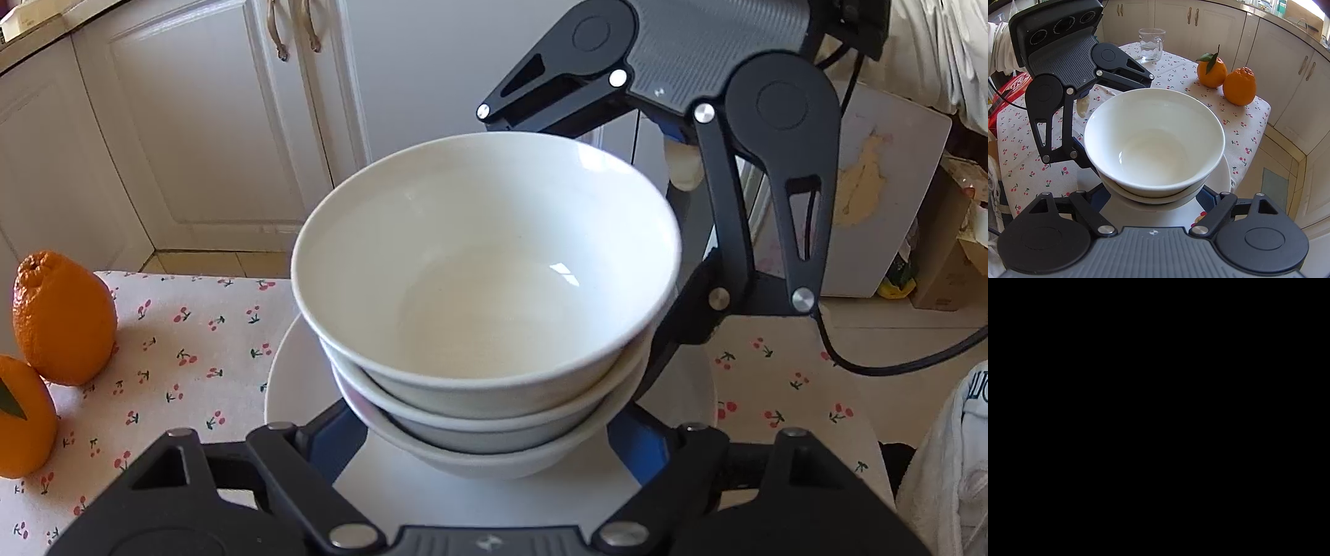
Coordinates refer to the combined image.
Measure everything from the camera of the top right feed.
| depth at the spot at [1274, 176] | 81.0 cm |
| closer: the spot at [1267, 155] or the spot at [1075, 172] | The spot at [1075, 172] |
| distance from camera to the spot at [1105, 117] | 12.7 cm |
